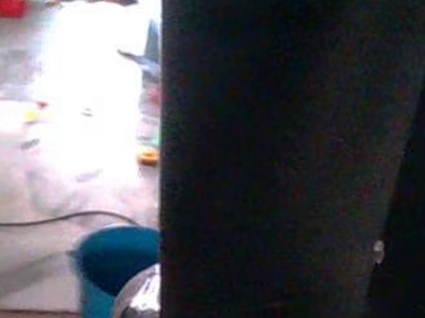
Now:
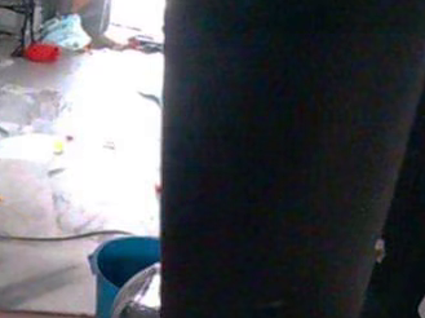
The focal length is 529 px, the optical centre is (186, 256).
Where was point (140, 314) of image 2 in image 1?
on the gripper
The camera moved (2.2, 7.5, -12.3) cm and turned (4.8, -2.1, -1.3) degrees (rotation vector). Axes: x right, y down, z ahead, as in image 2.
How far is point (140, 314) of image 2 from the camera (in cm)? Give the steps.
Match in image 1: it moves with the camera, so can't triangulate
Estimated depth ≈ 7.2 cm
